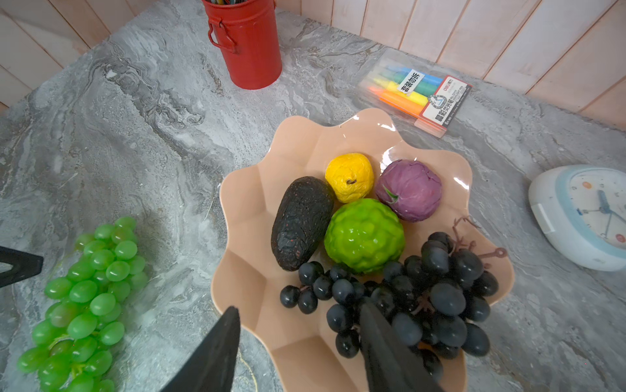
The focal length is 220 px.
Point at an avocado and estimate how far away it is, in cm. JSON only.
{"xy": [305, 210], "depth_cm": 20.7}
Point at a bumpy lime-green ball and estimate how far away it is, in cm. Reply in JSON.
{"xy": [364, 241], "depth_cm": 18.2}
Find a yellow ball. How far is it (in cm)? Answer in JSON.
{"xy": [349, 176], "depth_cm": 21.4}
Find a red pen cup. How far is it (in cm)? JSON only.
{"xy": [242, 23], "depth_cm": 27.6}
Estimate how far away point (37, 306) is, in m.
0.249
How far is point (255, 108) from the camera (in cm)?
34.6
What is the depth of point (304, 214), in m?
0.206
